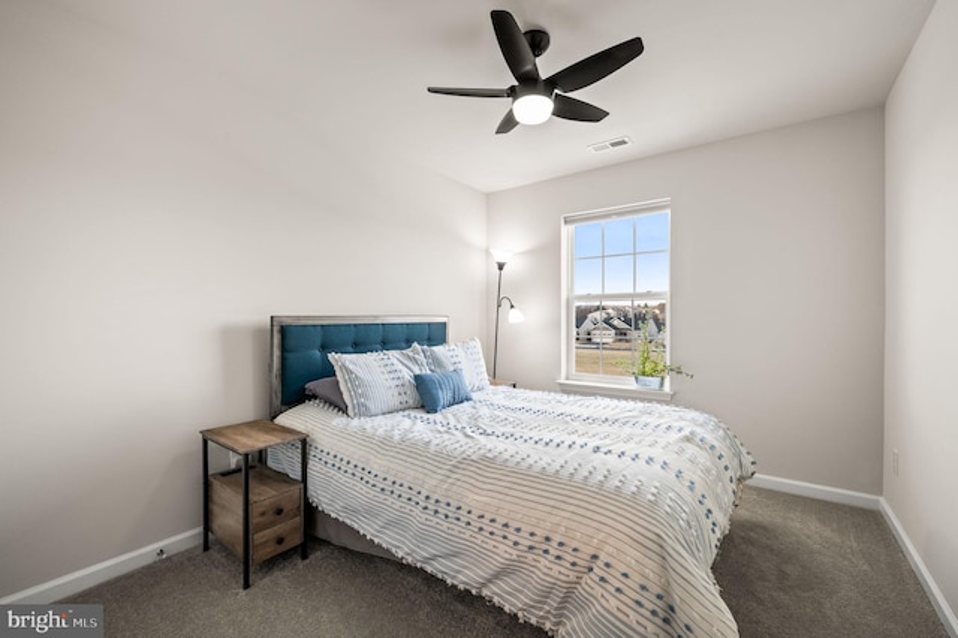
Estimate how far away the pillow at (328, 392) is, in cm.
256.6
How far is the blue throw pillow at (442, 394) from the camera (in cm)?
269.0
